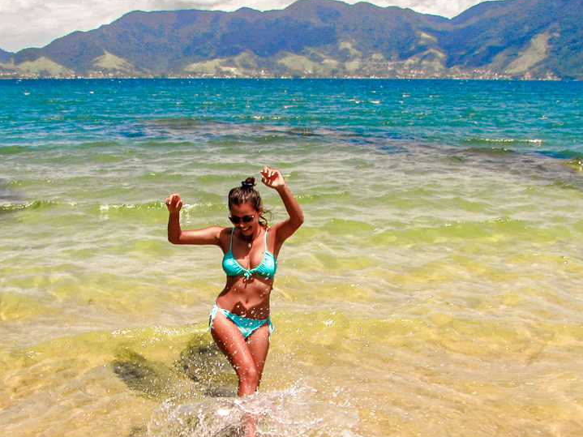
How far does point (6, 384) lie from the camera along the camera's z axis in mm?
5791

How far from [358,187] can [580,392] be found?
11.2 m

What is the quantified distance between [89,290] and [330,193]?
345 inches

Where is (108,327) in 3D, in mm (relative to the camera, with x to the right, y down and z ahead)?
(-2493, 1491, 7389)

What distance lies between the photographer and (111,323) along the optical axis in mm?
7615

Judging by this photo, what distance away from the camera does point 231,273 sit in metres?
4.92

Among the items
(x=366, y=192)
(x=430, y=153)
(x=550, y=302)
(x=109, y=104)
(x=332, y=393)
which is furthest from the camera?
(x=109, y=104)

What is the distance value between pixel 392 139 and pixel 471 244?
60.5 feet

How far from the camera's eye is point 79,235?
38.2ft

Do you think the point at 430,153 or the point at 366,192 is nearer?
the point at 366,192

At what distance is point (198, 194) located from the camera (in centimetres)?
1620

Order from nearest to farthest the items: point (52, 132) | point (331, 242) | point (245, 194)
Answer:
point (245, 194), point (331, 242), point (52, 132)

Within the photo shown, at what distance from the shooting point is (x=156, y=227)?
12.5 m

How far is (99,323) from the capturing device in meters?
7.53

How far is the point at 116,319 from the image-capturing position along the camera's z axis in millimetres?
7747

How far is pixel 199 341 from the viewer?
7.17 meters

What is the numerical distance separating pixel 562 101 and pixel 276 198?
6421 centimetres

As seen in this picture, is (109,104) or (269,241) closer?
(269,241)

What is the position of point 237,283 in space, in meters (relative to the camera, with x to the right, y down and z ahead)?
(-0.48, 0.57, 4.95)

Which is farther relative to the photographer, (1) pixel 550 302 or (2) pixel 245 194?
(1) pixel 550 302

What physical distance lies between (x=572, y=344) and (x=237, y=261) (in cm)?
471

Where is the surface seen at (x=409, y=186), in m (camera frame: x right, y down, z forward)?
(3.33, -0.91, 17.30)

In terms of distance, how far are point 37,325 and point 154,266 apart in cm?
288
